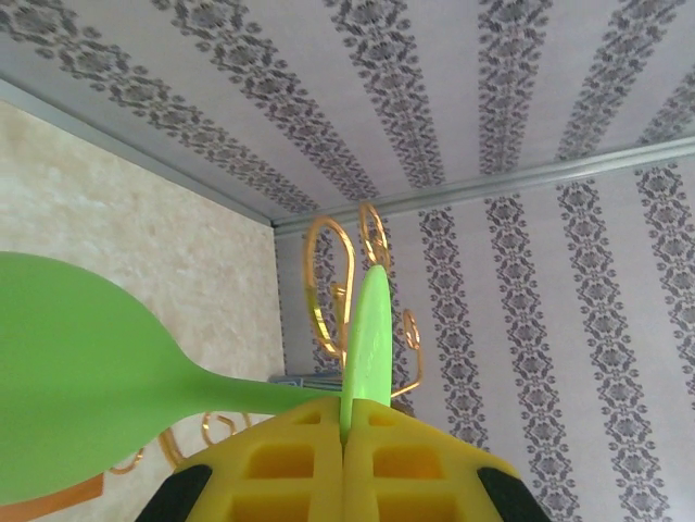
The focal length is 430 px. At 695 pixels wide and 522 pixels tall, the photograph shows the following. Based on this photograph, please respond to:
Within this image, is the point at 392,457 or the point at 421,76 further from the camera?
the point at 421,76

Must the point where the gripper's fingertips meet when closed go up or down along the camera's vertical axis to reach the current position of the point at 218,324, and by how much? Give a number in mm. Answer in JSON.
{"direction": "down", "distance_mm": 61}

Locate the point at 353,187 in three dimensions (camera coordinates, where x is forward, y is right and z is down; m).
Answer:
(0.842, 0.026, -0.151)

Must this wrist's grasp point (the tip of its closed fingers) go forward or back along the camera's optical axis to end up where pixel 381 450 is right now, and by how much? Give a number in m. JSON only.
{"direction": "back", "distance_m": 0.023}

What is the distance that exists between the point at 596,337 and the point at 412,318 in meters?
0.335

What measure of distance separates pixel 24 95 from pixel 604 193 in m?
0.896

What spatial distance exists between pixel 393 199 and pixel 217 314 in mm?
437

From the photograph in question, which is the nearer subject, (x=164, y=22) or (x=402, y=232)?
(x=164, y=22)

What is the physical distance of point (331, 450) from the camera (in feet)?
0.224

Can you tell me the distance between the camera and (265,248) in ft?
2.866

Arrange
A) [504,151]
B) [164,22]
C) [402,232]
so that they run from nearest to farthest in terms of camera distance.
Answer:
[164,22], [504,151], [402,232]

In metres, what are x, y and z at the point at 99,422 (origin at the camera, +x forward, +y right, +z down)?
(0.117, -0.067, 0.044)

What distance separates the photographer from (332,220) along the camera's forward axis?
36.12 inches

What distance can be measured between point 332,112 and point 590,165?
0.532 meters

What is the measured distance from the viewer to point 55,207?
43.1 centimetres

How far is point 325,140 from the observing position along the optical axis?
2.106 ft

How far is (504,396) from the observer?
803mm

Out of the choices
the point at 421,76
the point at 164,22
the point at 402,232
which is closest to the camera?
the point at 164,22

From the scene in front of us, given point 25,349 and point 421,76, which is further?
point 421,76

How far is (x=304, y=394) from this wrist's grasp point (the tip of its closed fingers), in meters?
0.022

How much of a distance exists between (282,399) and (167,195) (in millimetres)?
557

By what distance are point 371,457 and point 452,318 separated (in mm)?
819

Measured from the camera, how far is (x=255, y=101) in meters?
0.522

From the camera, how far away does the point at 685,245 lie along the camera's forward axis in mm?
745

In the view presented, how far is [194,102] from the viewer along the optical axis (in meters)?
0.509

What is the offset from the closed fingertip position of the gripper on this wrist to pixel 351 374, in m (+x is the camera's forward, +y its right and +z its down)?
(-0.005, 0.001, -0.012)

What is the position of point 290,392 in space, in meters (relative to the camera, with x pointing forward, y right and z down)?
(0.115, -0.013, 0.034)
